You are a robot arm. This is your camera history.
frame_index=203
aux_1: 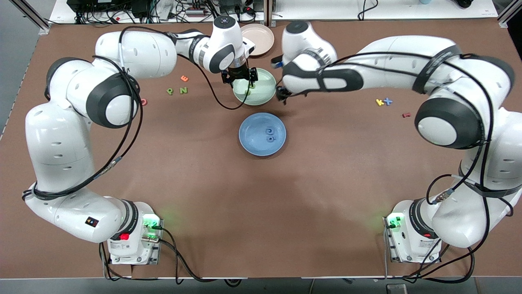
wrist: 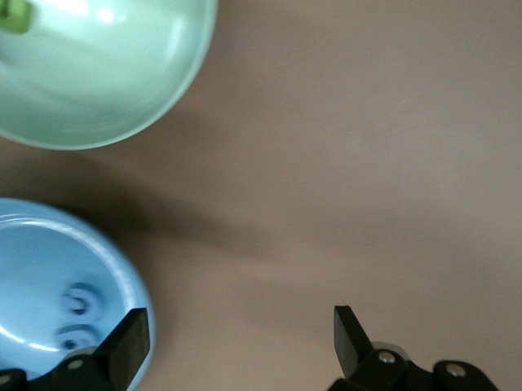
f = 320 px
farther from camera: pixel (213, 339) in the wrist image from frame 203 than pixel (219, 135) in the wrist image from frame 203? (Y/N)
Y.
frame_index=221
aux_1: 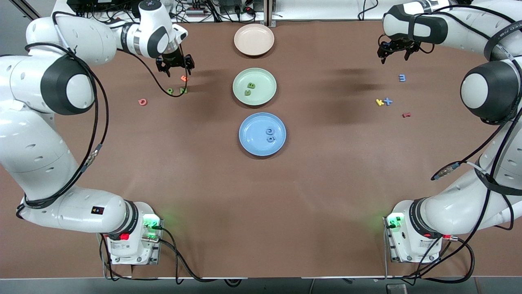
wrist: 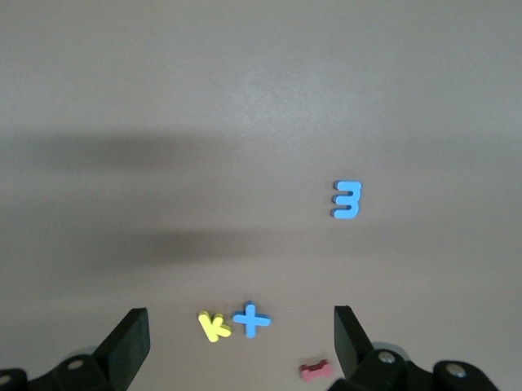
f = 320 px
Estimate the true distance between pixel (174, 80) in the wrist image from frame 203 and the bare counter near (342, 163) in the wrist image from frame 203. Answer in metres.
The distance is about 0.137 metres.
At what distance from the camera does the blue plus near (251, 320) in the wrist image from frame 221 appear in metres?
Its depth is about 0.314 metres.
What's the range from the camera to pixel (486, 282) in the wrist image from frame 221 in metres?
Pixel (486, 282) in the wrist image from frame 221 sits about 0.352 metres away.
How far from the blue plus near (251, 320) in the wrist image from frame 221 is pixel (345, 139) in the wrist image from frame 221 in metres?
About 0.199 metres apart.
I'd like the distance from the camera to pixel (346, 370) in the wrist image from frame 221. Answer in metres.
I'd estimate 0.128 metres.
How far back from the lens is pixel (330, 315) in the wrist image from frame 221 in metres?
0.334 metres or so.
